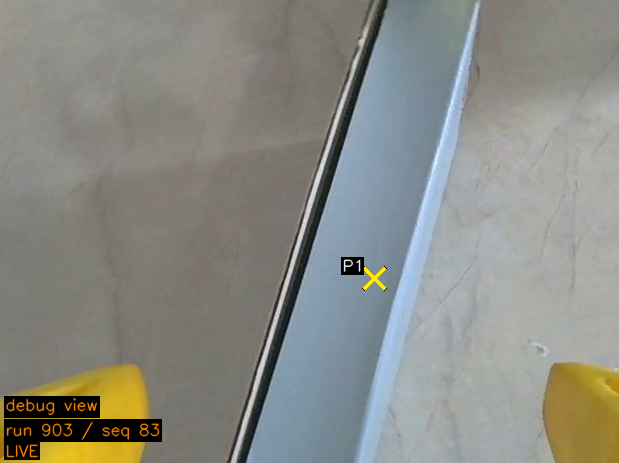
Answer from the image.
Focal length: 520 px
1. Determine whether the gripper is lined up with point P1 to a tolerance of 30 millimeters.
yes
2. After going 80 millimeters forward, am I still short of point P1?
no
